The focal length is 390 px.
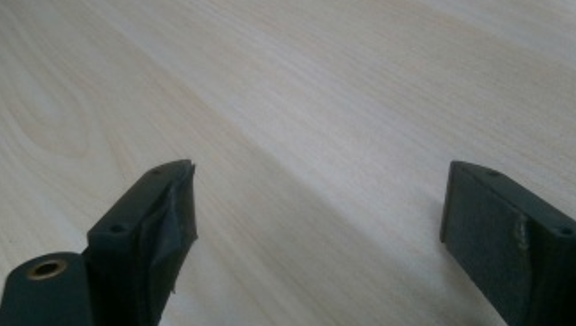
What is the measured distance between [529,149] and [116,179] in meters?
0.142

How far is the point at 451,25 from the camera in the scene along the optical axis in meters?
0.139

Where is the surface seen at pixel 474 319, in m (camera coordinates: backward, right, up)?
(-0.104, 0.050, -0.042)

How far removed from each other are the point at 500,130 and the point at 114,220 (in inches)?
4.46

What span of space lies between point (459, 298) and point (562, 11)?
0.340 ft

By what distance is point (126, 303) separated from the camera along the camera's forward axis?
0.214ft

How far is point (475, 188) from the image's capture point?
0.082 meters

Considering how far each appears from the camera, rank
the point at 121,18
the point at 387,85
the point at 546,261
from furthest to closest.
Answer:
the point at 121,18 > the point at 387,85 > the point at 546,261

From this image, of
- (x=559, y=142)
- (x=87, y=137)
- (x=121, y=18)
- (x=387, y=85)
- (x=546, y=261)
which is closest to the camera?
(x=546, y=261)

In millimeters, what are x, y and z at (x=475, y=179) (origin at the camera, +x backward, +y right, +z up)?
(-83, 40, -4)

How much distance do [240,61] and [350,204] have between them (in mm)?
74

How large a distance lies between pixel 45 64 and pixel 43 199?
72 mm

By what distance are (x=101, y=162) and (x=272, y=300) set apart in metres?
0.088

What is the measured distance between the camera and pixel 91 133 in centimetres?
15.8

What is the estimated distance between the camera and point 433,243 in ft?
0.372

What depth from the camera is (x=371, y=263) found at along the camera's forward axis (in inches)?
4.53

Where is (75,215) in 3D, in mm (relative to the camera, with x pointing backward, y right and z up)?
(-145, -81, -20)

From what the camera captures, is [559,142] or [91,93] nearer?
[559,142]

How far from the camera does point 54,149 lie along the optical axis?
16.0cm

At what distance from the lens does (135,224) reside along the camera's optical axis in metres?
0.066

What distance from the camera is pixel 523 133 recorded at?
0.119 meters

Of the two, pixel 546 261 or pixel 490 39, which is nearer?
pixel 546 261

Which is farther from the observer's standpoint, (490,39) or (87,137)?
(87,137)
